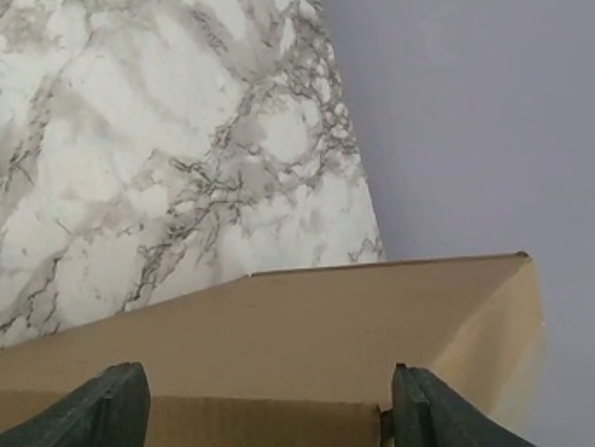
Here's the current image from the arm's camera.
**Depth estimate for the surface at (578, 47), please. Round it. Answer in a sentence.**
It's 60 centimetres away.

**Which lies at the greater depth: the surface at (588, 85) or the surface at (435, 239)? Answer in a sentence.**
The surface at (435, 239) is the more distant one.

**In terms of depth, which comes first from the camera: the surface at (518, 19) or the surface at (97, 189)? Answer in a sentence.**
The surface at (97, 189) sits closer.

